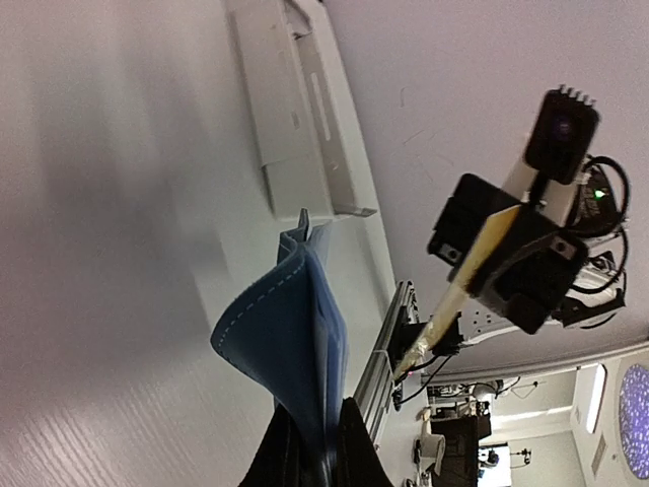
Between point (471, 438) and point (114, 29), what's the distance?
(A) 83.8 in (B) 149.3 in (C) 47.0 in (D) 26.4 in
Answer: A
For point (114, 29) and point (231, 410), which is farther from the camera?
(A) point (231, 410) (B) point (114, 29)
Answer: A
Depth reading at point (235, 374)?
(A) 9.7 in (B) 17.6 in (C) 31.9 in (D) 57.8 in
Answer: A
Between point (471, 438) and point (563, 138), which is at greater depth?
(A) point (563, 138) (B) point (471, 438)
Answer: B
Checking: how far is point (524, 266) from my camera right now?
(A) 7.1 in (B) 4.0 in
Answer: A
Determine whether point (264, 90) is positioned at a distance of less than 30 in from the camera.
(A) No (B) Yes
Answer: B
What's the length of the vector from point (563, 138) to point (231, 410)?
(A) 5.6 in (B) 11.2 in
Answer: B
